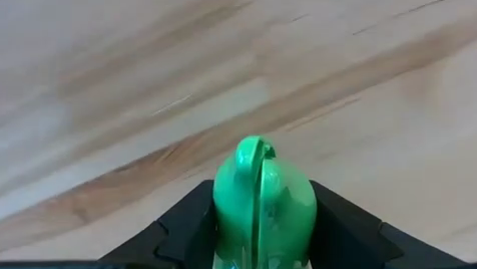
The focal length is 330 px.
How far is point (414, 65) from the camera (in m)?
0.11
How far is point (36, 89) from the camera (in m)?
0.11
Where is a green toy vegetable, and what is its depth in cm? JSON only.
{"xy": [264, 203], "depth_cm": 7.9}
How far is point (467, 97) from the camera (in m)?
0.12
